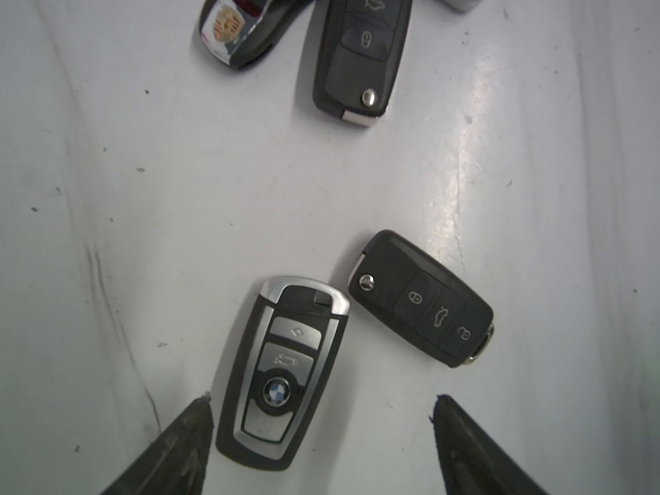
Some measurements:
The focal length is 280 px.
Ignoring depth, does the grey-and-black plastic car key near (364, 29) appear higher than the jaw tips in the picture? Yes.
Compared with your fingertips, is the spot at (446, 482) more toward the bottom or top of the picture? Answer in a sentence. The spot at (446, 482) is nearer the bottom of the picture than the fingertips.
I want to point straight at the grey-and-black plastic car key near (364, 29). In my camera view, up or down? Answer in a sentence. In the wrist camera image, pointing straight at the grey-and-black plastic car key near (364, 29) requires the gripper to move up.
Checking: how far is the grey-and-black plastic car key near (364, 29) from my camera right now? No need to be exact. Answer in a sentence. Measured from the camera, the grey-and-black plastic car key near (364, 29) is 11 cm away.
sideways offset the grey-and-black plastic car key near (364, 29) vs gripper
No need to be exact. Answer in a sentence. Laterally, the grey-and-black plastic car key near (364, 29) lies away from the gripper tips by 2 cm right.
